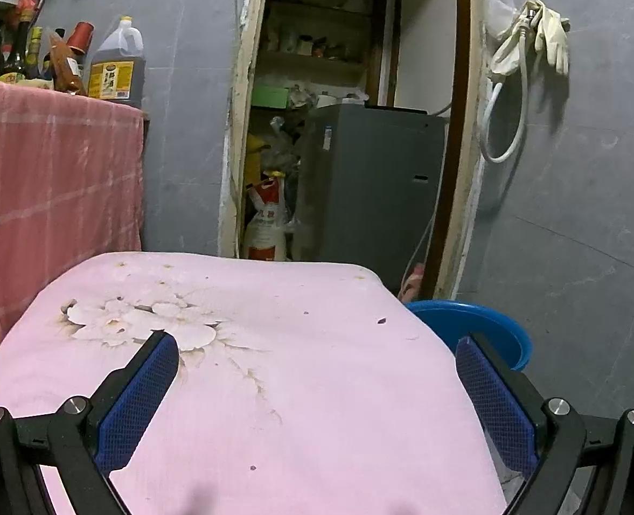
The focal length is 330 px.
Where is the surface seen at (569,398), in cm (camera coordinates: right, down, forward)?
(66.7, 38.6, 62.5)

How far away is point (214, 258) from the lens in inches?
19.56

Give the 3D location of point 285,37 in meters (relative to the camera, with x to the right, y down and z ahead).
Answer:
(-0.200, -1.416, 1.789)

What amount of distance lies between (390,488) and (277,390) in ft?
0.37

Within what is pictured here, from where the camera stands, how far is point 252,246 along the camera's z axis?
180.8 centimetres

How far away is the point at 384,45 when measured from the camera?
5.945 feet

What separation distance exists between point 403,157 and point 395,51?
101.3cm

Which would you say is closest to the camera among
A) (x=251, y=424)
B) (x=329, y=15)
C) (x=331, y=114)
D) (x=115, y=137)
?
(x=251, y=424)

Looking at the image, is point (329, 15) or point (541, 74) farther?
point (329, 15)

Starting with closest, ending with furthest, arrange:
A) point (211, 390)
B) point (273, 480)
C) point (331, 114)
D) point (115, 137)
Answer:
point (273, 480) < point (211, 390) < point (115, 137) < point (331, 114)

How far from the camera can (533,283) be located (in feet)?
2.69

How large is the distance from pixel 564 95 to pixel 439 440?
94.4cm

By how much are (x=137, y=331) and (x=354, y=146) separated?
1.10 meters

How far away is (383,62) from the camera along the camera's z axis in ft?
6.09

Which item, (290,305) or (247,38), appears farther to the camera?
(247,38)

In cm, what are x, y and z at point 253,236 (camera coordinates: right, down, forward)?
(-34.9, -11.3, 179.7)

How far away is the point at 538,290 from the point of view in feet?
2.62

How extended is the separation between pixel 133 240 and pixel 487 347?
743mm

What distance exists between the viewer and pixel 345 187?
1254 mm

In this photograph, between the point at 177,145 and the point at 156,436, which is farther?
the point at 177,145

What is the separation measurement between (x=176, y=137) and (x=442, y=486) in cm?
84.8

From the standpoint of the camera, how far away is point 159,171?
0.76 meters

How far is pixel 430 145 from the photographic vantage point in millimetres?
1298
